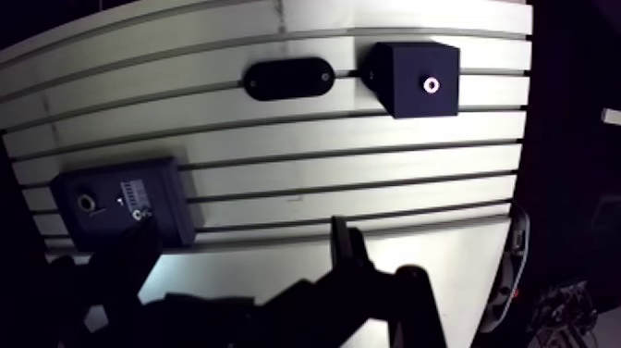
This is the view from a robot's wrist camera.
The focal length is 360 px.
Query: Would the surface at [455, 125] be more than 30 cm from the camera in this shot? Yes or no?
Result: Yes.
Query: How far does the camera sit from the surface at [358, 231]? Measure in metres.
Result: About 0.16 m.
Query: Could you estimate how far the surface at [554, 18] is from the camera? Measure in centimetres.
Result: About 121 cm.
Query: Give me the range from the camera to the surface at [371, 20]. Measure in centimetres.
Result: About 37 cm.
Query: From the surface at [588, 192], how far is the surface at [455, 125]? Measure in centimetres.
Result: About 194 cm.
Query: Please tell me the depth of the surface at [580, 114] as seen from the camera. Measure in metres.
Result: About 1.42 m.
